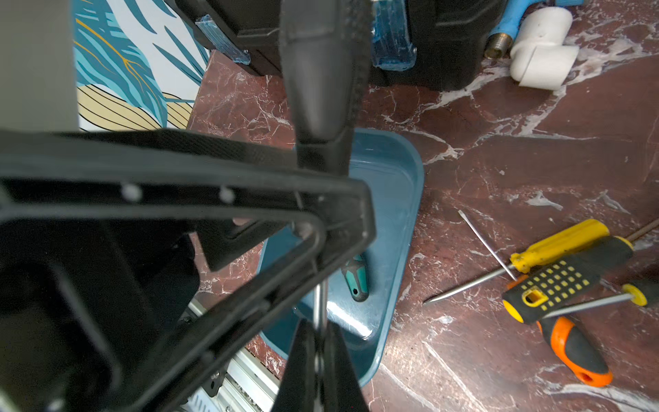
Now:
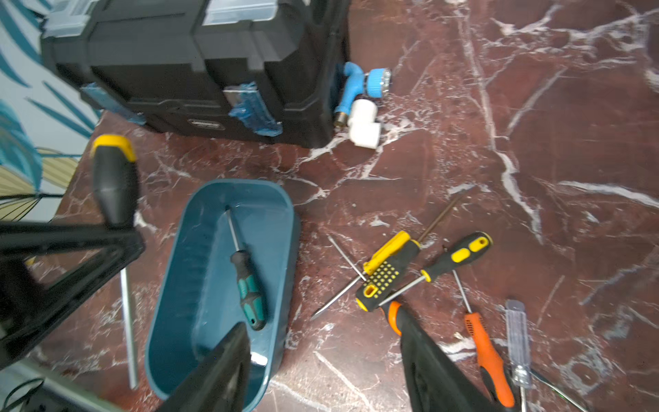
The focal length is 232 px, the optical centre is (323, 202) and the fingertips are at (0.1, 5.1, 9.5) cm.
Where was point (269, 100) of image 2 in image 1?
[418, 9]
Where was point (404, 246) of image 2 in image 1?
[598, 243]
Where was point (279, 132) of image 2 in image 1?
[411, 64]
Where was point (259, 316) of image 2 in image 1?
[363, 287]
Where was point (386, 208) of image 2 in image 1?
[561, 183]
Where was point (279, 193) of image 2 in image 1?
[403, 146]
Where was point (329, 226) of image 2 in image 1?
[459, 196]
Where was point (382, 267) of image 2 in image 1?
[556, 268]
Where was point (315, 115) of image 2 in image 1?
[479, 33]
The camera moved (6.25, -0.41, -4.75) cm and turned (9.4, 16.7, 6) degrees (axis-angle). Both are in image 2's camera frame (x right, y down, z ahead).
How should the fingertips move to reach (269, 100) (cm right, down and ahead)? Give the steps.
Match in image 1: (418, 9)
Lens distortion: small
Without the rotation = (418, 9) rotated by (-9.4, -16.7, -6) degrees = (325, 70)
Parallax in x = 325 - 269 = 56 px
Pixels from centre = 325 - 323 = 2 px
Depth = (focal length · move right - pixels from centre · move ahead) / parallax = (232 · 6.25 - 2 · (-4.75)) / 56 = (1450 - (-9.5)) / 56 = 1459.5 / 56 = 26.1 cm
Right of the camera ≈ -6.1 cm
Down from the camera ≈ -10.8 cm
Offset = (right, down, depth) - fingertips = (-6.1, -10.8, 26.1) - (0.1, 5.1, 9.5) = (-6.2, -15.9, 16.6) cm
Between the fingers? no
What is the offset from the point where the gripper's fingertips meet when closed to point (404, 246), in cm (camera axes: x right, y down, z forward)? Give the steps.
Match in image 1: (598, 243)
Lens distortion: small
Without the rotation = (598, 243) rotated by (-9.4, -16.7, -6) degrees = (483, 249)
Parallax in x = 483 - 404 = 79 px
Pixels from centre = 483 - 323 = 160 px
Depth = (focal length · move right - pixels from centre · move ahead) / parallax = (232 · 6.25 - 160 · (-4.75)) / 79 = (1450 - (-760)) / 79 = 2210 / 79 = 28.0 cm
Right of the camera ≈ 9.7 cm
Down from the camera ≈ 4.9 cm
Offset = (right, down, depth) - fingertips = (9.7, 4.9, 28.0) - (0.1, 5.1, 9.5) = (9.6, -0.2, 18.5) cm
Between the fingers? no
